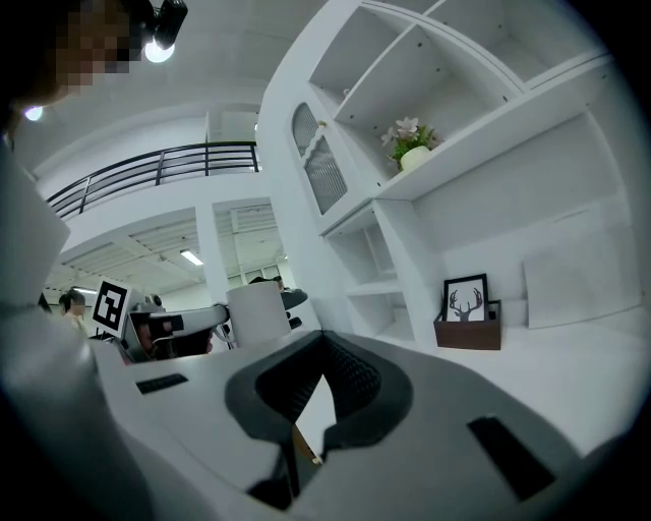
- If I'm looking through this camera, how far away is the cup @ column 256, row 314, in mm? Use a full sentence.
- The cup @ column 256, row 314 sits 194 millimeters from the camera.
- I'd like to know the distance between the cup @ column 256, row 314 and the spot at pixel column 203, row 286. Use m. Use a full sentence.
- The straight-line distance between the cup @ column 256, row 314 and the spot at pixel column 203, row 286 is 5.130 meters.
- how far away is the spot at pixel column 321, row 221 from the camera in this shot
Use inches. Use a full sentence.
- Measured from the camera, the spot at pixel column 321, row 221 is 23.1 inches away.
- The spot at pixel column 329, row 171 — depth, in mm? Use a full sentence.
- The camera is separated from the spot at pixel column 329, row 171 by 488 millimeters.
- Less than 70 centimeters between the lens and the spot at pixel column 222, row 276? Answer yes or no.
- no
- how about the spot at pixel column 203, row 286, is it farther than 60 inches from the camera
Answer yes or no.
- yes
